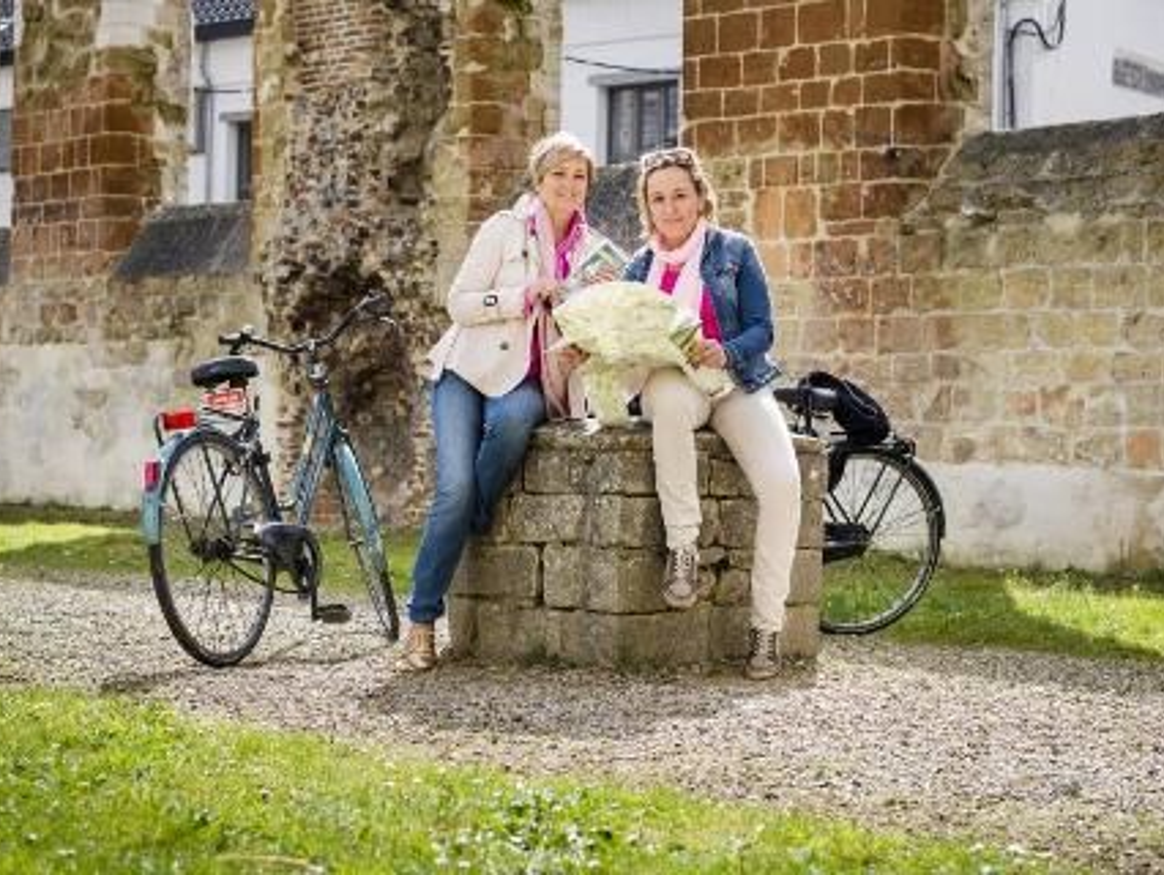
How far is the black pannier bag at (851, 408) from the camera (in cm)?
938.3
